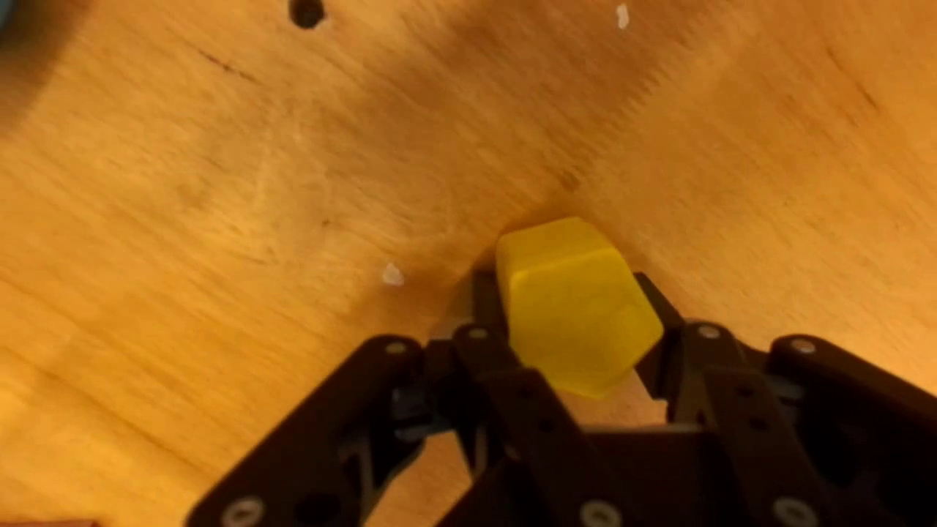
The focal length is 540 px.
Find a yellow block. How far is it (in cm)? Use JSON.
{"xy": [583, 323], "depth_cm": 13.5}
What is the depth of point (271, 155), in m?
0.159
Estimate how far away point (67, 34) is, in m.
0.147
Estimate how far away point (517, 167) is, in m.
0.164
